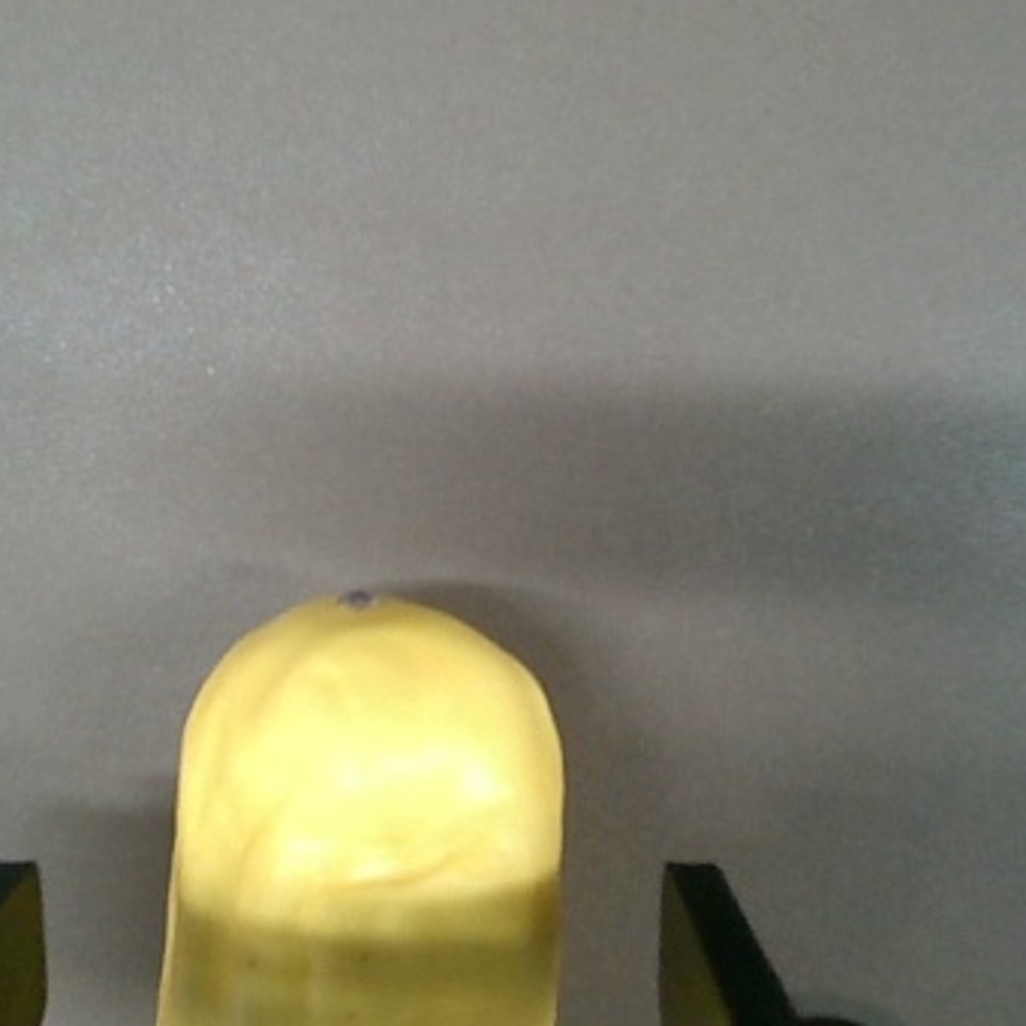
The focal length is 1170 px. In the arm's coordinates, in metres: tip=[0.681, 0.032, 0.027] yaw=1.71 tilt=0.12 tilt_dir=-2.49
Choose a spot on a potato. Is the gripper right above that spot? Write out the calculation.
Potato: at (362, 886)
Spot straight below the gripper: (351, 950)
Error right in the image ≈ 0.006 m
Error up in the image ≈ 0.018 m
Image right, in the arm's axes = (cos(yaw), sin(yaw)) = (cos(1.71), sin(1.71)) = (-0.139, 0.990)
Image up, in the arm's axes = (-sin(yaw), cos(yaw)) = (-0.990, -0.139)
Move = error right × image right + error up × image up = 0.006 × (-0.139, 0.990) + 0.018 × (-0.990, -0.139) = (-0.019, 0.003) m
Goal = tip + move = (0.681, 0.032) + (-0.019, 0.003) = (0.662, 0.035) m
Distance to move = √((-0.019)² + 0.003²) = 0.019 m
Lined up (within 0.02 m)? 0.019 < 0.02, so yes
